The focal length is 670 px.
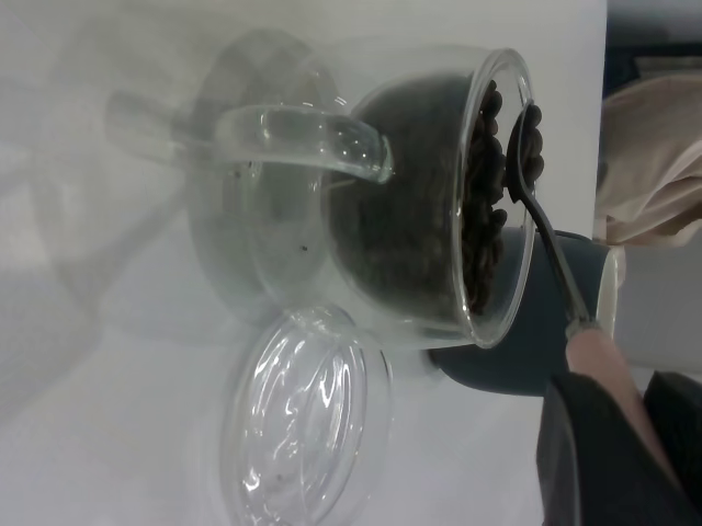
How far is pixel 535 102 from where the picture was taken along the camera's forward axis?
56.5cm

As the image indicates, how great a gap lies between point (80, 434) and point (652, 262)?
172.1 centimetres

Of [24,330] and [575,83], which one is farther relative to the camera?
[575,83]

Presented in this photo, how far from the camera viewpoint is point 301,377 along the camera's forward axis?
0.859 feet

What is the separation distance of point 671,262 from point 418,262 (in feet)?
5.47

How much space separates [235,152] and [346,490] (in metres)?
0.20

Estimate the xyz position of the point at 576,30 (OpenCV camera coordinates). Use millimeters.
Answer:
(222, -246, 692)

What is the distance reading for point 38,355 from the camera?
0.16 meters

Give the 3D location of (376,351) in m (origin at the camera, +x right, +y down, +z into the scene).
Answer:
(0.009, 0.039, 0.324)

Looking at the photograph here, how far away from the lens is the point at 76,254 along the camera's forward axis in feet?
0.55

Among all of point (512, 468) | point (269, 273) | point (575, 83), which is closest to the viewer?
point (269, 273)

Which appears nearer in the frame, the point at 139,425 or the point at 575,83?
the point at 139,425

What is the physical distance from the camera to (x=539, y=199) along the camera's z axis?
607 mm

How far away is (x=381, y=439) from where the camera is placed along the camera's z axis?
338 mm

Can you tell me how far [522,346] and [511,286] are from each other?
11.3 centimetres

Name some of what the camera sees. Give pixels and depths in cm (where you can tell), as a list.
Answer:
- lid (302, 423): 26.6 cm
- spoon (546, 243)
- coffee cup (362, 209): 18.9 cm

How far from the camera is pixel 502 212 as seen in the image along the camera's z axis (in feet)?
0.76

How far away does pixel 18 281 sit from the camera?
0.15 metres
